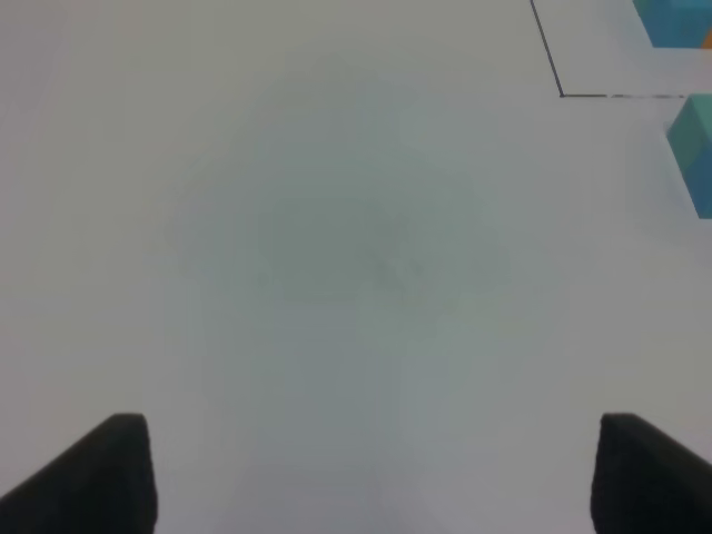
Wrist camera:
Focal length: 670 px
the spot at (635, 170) depth (from camera) (inches): 19
the spot at (635, 170)–the spot at (542, 86) distance (inches): 4
farthest of the spot at (673, 334) and the spot at (542, 86): spot at (542, 86)
